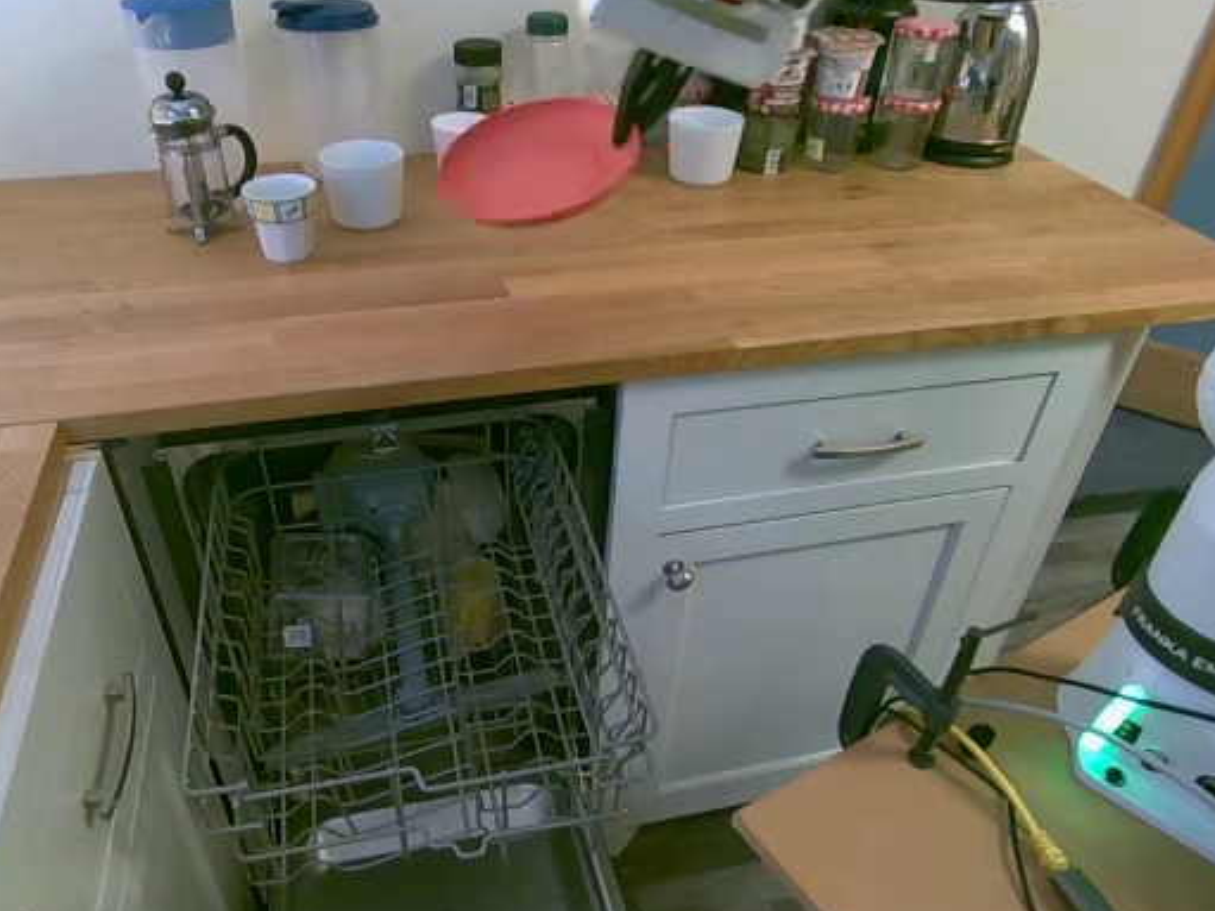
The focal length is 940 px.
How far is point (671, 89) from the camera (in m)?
0.864
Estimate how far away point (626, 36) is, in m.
0.807
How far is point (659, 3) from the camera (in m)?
0.789
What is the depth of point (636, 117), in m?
0.881
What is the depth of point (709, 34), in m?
0.819
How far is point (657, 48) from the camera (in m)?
0.822
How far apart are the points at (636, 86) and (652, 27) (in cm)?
6.8
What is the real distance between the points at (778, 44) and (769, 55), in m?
0.013
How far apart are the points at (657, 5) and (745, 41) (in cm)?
9.5
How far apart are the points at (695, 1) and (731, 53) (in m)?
0.064
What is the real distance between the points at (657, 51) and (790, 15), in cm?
11.6
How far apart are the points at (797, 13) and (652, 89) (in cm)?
13.6
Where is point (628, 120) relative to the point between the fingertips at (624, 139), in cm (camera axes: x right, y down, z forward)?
0.1, -0.7, -2.9
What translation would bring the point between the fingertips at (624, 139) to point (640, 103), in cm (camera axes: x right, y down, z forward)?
1.1, -1.8, -4.2
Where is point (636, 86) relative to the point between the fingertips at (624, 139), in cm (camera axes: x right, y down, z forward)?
0.6, -3.2, -4.4
